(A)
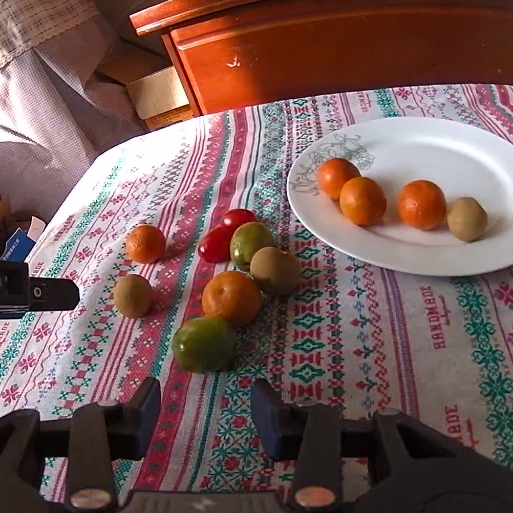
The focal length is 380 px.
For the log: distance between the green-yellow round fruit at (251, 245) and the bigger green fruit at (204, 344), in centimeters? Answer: approx. 7.6 cm
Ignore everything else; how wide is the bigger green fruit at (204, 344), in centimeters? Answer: approx. 3.4 cm
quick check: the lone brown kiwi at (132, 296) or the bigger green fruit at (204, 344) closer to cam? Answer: the bigger green fruit
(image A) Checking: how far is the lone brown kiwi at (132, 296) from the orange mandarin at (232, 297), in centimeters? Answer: approx. 7.0 cm
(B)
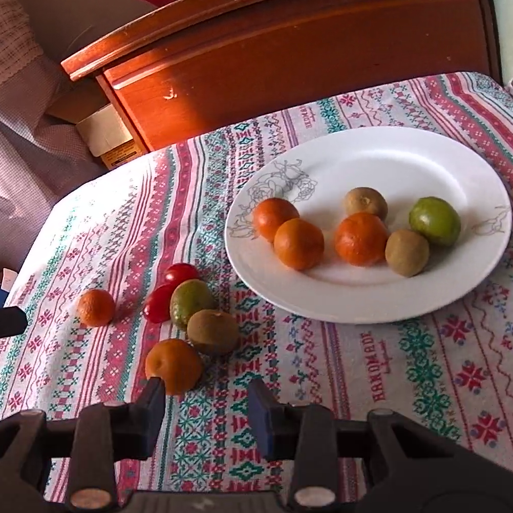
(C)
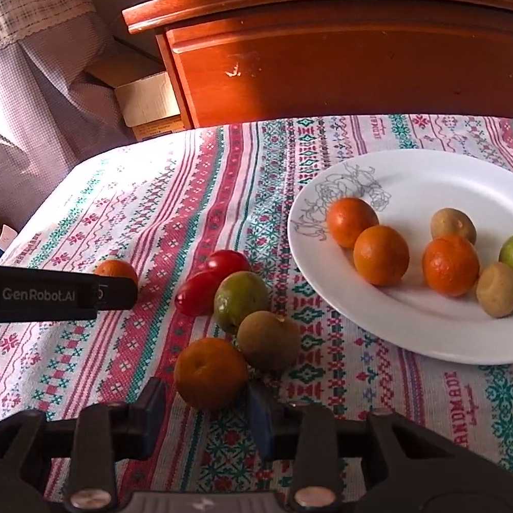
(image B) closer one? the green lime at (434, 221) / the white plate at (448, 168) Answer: the green lime
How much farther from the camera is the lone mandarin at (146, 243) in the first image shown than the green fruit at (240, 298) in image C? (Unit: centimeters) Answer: 8.6 cm
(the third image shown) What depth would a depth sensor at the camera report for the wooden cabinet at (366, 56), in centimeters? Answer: approx. 28.4 cm
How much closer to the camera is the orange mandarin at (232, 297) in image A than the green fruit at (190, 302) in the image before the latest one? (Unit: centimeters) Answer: 3.4 cm
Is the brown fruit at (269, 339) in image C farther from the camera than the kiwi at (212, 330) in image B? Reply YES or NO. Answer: NO
